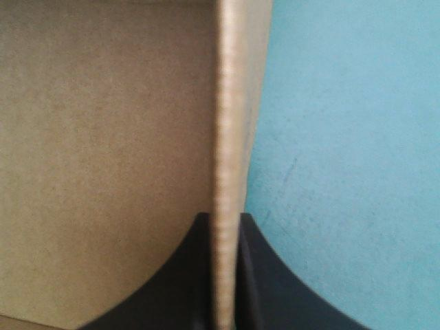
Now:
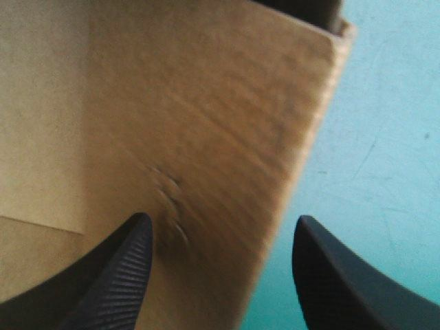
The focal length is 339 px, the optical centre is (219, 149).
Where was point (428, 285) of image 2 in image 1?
out of view
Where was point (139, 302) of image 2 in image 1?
on the gripper
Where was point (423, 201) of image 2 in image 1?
out of view
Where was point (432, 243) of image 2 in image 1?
out of view
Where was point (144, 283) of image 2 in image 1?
on the gripper
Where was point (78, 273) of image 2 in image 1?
on the gripper
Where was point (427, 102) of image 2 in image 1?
out of view
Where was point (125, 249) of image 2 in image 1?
on the gripper
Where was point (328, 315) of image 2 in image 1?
on the gripper
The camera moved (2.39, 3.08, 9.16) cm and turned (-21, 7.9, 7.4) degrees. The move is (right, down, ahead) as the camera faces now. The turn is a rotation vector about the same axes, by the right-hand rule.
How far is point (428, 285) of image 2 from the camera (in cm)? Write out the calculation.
Same point in image 1: out of view, so can't triangulate
Depth by eye ≈ 24.5 cm
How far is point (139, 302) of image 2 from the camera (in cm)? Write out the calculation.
Same point in image 1: it moves with the camera, so can't triangulate
Depth by eye ≈ 10.7 cm
